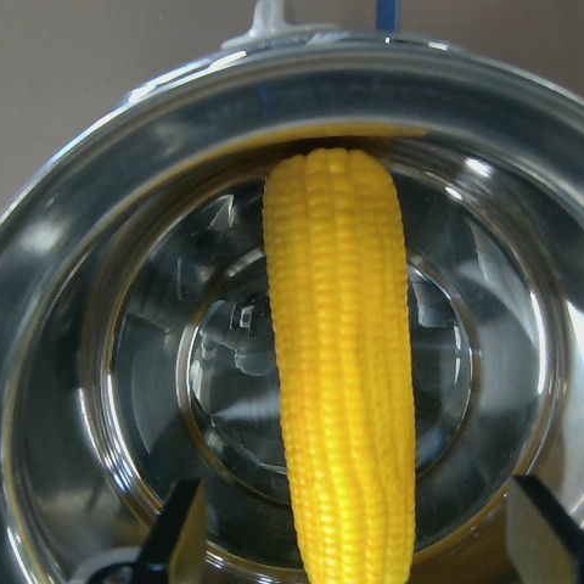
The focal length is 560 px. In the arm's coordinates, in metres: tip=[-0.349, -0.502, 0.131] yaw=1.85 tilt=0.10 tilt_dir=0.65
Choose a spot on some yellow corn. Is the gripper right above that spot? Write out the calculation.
Yellow corn: at (331, 209)
Spot straight below the gripper: (344, 458)
Offset right in the image: about -0.003 m
Offset up in the image: about 0.079 m
Image right, in the arm's axes = (cos(yaw), sin(yaw)) = (cos(1.85), sin(1.85)) = (-0.276, 0.961)
Image up, in the arm's axes = (-sin(yaw), cos(yaw)) = (-0.961, -0.276)
Move = offset right * image right + offset up * image up = -0.003 * (-0.276, 0.961) + 0.079 * (-0.961, -0.276) = (-0.075, -0.025) m
Goal = tip + move = (-0.349, -0.502) + (-0.075, -0.025) = (-0.424, -0.527) m
Length of the move = sqrt((-0.075)^2 + (-0.025)^2) = 0.079 m
Lined up (within 0.02 m)? 0.079 >= 0.02, so no
